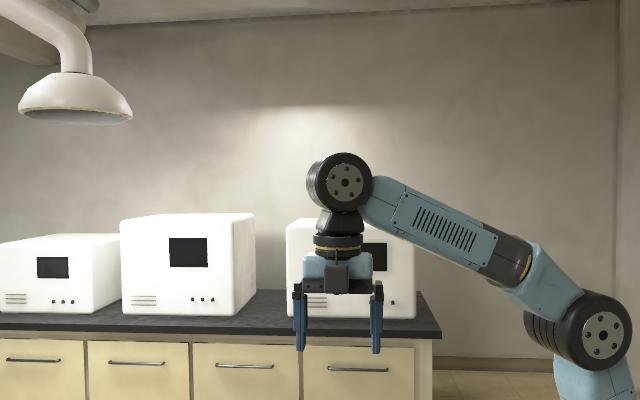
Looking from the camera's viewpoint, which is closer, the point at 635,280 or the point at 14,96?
the point at 635,280

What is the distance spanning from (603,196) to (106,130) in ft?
14.804

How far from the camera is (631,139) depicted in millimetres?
3484

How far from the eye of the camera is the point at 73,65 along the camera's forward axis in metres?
2.194

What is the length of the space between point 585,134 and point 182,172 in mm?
3585

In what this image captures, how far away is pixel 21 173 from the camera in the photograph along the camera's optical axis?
419.4 cm

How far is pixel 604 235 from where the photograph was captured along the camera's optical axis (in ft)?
12.187

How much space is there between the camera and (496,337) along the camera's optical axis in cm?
383.8

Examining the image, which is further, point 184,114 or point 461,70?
point 184,114

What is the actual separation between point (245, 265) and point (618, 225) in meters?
3.134

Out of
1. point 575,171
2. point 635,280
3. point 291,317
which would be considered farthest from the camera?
point 575,171

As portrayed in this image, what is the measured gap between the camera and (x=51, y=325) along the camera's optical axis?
2827mm

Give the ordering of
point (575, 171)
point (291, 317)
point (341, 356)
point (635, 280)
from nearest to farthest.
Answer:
1. point (341, 356)
2. point (291, 317)
3. point (635, 280)
4. point (575, 171)

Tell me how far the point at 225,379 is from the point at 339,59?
2.754 meters

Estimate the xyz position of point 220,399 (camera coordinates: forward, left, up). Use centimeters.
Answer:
(277.1, 63.8, -128.0)

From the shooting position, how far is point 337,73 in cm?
386.7

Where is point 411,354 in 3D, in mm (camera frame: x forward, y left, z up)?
(2644, -560, -945)

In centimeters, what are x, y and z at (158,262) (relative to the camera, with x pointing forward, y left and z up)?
(291.7, 109.0, -42.2)

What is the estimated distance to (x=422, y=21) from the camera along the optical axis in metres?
3.779

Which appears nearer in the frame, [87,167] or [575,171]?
[575,171]

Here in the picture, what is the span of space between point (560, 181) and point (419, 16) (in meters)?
1.883

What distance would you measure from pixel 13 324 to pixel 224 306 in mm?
1390

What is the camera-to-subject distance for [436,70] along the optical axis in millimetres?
3786
